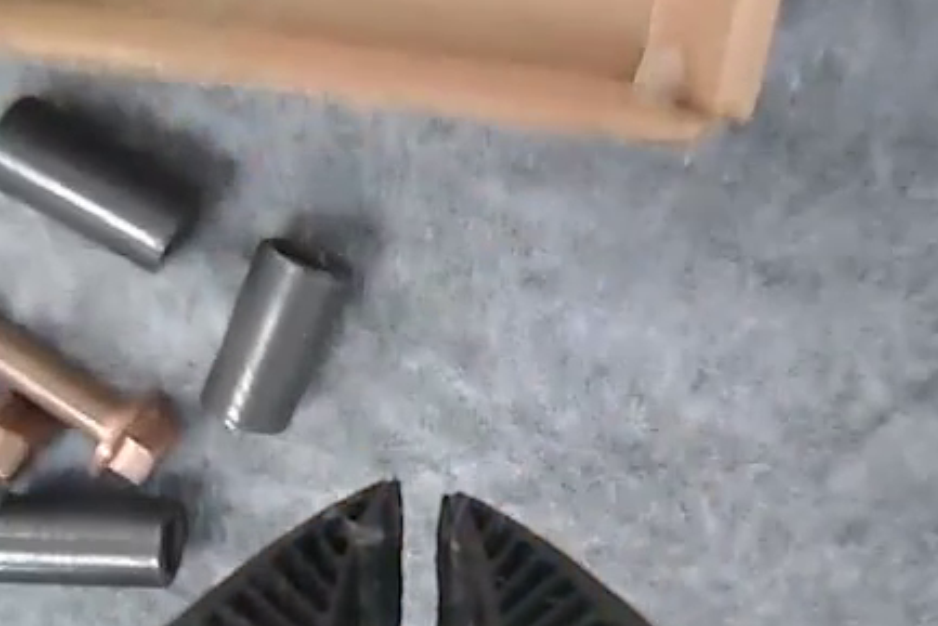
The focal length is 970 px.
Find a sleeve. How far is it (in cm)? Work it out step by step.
Pixel: (271, 332)
Opposite edges: (242, 431), (312, 247)
Span in pixels = sqrt((312 - 242)**2 + (431 - 247)**2) = 197 px
Physical span ~ 3.6 cm
Depth = focal length * physical span / span in pixels = 970 * 3.6 / 197 = 17.7 cm
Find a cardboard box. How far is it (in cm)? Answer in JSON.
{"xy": [284, 50], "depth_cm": 15.8}
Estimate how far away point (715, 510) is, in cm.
20.2
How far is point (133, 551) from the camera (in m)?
0.19
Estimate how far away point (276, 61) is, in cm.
14.5
